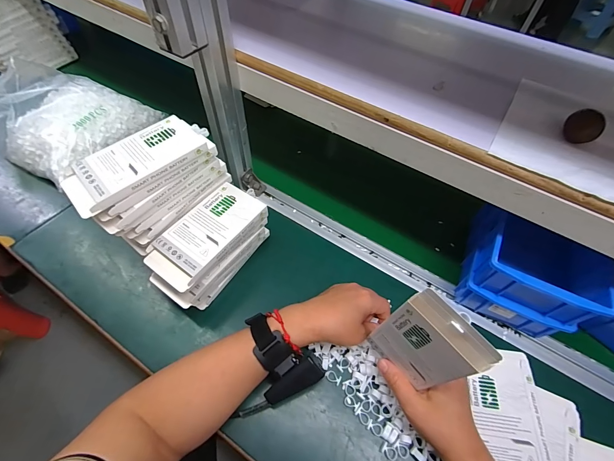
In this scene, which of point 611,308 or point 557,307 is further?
point 557,307

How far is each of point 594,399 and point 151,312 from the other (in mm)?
717

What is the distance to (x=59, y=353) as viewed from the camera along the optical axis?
106.2 cm

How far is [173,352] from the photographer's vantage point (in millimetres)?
406

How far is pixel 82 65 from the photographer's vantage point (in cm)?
88.5

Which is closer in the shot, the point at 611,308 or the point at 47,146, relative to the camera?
the point at 611,308

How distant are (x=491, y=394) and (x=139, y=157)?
51.3cm

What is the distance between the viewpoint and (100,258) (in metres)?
0.477

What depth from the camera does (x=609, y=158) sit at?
0.321m

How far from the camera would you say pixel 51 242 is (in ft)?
1.601

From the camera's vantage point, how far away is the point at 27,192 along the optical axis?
1.781 feet

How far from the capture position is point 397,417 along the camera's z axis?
0.365 meters

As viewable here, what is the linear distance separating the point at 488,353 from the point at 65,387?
1.319 meters

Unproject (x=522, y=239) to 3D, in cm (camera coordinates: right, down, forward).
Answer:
(31.8, 1.3, 45.8)

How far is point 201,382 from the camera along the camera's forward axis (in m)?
0.327

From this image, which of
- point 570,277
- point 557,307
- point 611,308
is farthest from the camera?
point 570,277

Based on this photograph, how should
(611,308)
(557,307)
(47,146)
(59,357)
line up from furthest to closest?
1. (59,357)
2. (47,146)
3. (557,307)
4. (611,308)

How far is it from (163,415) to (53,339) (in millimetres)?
1054

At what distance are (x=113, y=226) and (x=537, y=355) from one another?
57.5 cm

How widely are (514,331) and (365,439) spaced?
0.266m

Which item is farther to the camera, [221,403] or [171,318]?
[171,318]

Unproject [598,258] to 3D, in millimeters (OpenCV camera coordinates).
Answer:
(353, 33, 377)

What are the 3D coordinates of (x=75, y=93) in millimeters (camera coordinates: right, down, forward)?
(-404, -240, 542)
